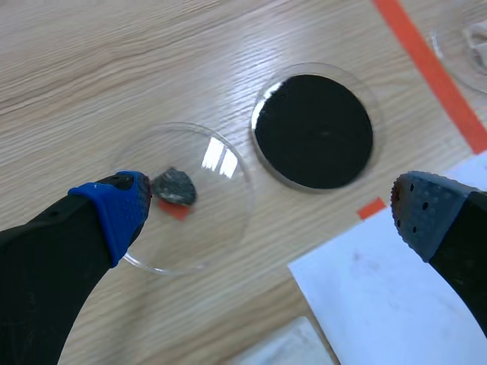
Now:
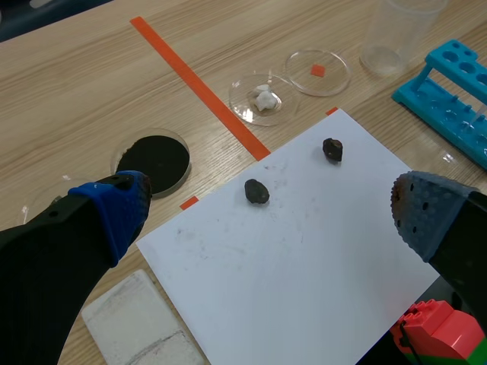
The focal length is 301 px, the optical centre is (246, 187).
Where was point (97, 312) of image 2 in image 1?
out of view
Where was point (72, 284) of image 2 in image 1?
on the gripper
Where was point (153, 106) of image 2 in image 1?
[311, 20]
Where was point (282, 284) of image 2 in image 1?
out of view
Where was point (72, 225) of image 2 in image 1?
on the gripper
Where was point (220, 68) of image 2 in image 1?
out of view
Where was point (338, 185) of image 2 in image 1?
out of view
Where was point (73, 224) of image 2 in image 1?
on the gripper
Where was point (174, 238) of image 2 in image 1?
[349, 266]
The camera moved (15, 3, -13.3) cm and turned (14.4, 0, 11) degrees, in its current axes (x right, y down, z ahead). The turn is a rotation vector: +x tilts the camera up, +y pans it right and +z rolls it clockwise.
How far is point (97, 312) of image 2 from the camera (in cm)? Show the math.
Match in image 1: out of view, so can't triangulate
Depth: about 25.5 cm
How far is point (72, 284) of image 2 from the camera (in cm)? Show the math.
Match in image 1: it moves with the camera, so can't triangulate
Depth: about 7.6 cm
